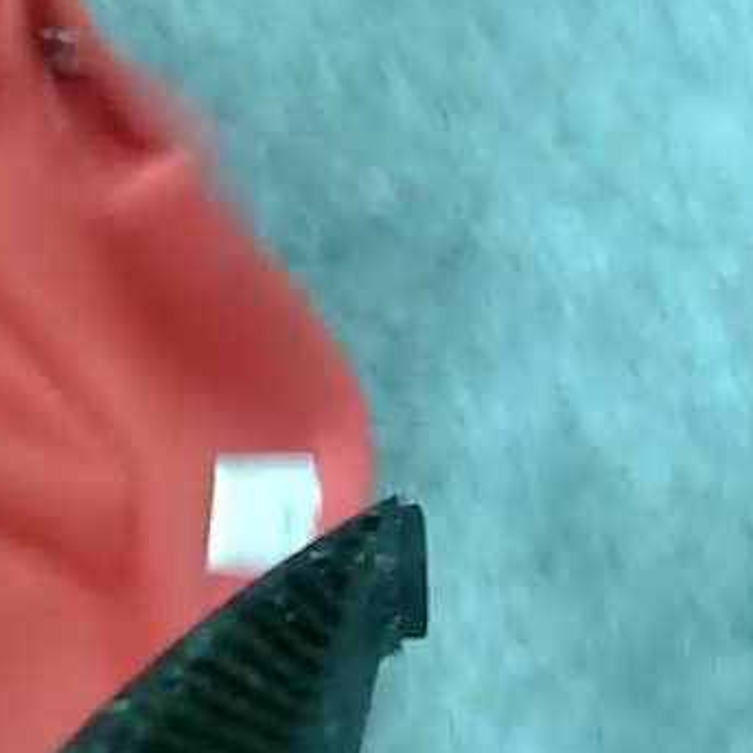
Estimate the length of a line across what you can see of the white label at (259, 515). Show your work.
True size ≈ 1.7 cm
Opposite edges: (209, 515), (318, 515)
Size in pixels = 318 - 209 = 109 px
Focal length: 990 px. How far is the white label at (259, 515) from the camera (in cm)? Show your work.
Depth = focal length × true size / size in pixels = 990 × 1.7 / 109 = 15.4 cm
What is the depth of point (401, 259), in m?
0.167
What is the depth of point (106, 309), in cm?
15.0
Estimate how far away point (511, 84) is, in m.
0.167
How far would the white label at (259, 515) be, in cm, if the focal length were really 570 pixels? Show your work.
Depth = focal length × true size / size in pixels = 570 × 1.7 / 109 = 8.9 cm
